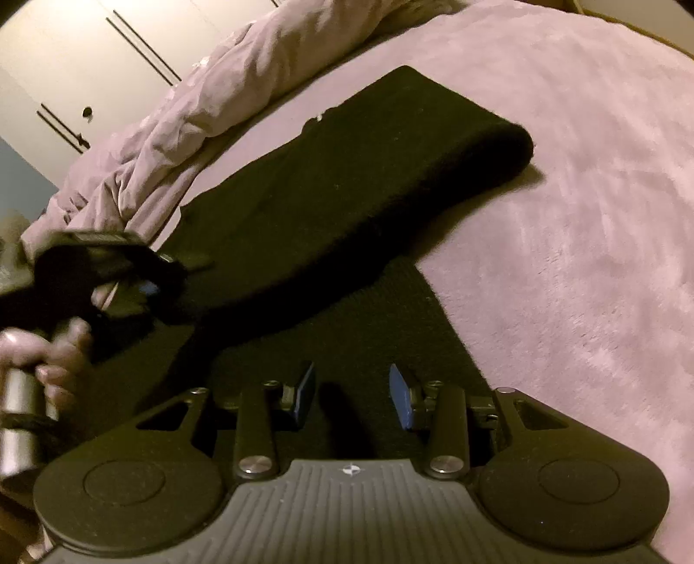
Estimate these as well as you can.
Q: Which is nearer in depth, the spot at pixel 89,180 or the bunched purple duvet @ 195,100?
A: The bunched purple duvet @ 195,100.
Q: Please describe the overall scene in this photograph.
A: A partly folded black garment lies on a bed covered with a pale pinkish-purple sheet, with a bunched cover of a similar colour behind it. A dark gripper with two fingers extends into view from the bottom, while a blurry hand and dark equipment appear on the left. White cabinet doors with dark handles are visible in the background.
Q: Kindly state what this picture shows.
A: The picture shows a two-fingered gripper positioned over a partly folded black garment on a bed, with another dark device and a hand at the left.
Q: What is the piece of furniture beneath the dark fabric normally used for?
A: Sleeping or resting.
